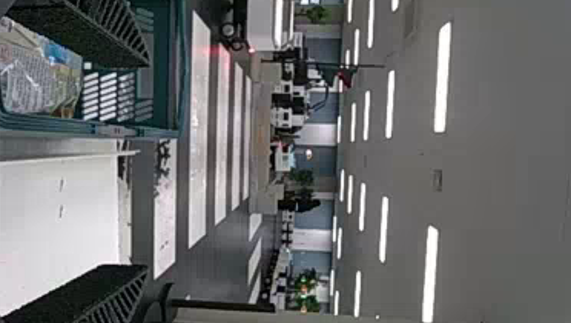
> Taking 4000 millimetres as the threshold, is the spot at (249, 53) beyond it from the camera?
Yes
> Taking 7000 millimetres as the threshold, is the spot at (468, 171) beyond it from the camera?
No
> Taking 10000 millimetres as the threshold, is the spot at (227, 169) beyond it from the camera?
No
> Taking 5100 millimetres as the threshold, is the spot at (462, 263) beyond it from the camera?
No
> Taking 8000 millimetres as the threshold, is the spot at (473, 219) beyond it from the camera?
No
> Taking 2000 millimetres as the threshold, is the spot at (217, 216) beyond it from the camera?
Yes
